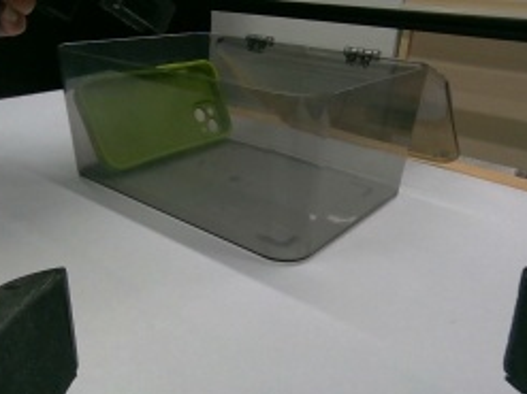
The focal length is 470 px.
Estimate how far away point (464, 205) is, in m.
0.359
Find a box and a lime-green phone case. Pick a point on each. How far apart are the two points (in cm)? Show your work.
Box: pixel (254, 133), depth ≈ 24.5 cm
Lime-green phone case: pixel (154, 111), depth ≈ 28.9 cm
Offset across the image ≈ 6.7 cm
Depth offset = 28.9 − 24.5 = 4.4 cm
Distance = √(offset across the image² + depth offset²) = √(6.7² + 4.4²) = 8.0 cm
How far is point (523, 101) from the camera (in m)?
1.267
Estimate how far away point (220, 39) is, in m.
0.437
